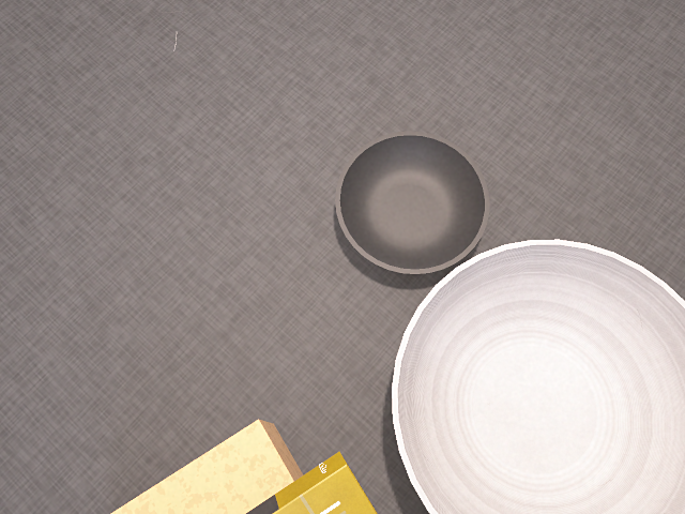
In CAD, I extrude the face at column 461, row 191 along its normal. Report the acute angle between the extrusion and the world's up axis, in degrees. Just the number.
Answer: 43
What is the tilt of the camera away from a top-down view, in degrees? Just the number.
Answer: 17
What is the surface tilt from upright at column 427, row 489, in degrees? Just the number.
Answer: 23
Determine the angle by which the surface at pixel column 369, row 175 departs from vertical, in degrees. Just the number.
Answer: 49
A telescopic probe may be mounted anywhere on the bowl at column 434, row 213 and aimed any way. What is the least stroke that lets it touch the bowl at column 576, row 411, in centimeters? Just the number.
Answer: 2
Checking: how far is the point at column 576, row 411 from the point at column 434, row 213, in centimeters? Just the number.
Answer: 15
